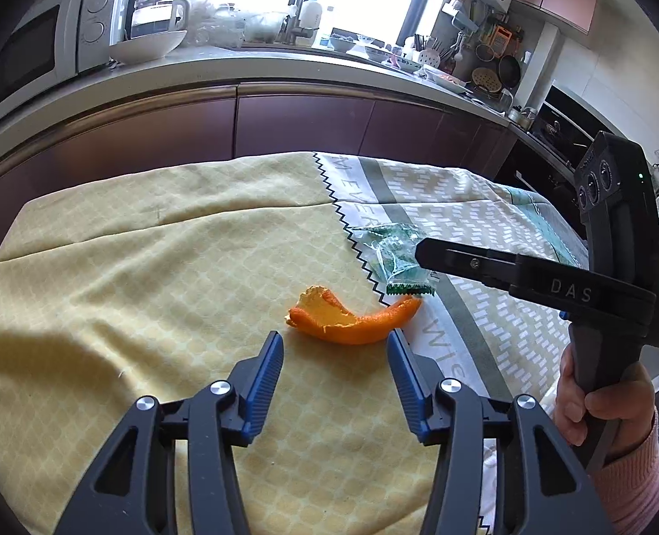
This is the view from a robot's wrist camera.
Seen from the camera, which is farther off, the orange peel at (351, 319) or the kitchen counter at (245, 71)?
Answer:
kitchen counter
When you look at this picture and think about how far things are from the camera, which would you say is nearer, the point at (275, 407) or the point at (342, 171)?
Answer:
point at (275, 407)
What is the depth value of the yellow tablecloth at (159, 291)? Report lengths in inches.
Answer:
5.5
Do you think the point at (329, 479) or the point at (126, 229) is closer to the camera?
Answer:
point at (329, 479)
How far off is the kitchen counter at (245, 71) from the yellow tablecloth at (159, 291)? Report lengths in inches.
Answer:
15.8
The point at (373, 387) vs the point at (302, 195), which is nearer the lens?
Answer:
point at (373, 387)
